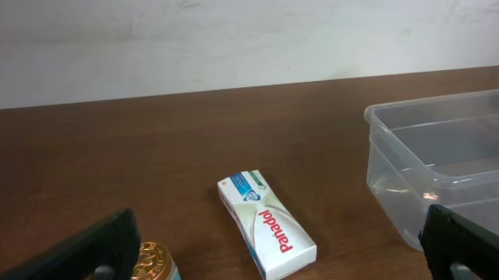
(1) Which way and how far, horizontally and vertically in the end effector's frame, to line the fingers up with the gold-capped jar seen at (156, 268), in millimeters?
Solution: It's 90 mm left and 117 mm down in the gripper's frame.
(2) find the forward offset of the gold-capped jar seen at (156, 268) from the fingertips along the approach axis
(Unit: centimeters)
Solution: 7.0 cm in the pointing direction.
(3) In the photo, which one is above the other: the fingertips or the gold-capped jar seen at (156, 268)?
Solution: In the photo, the fingertips are above the gold-capped jar seen at (156, 268).
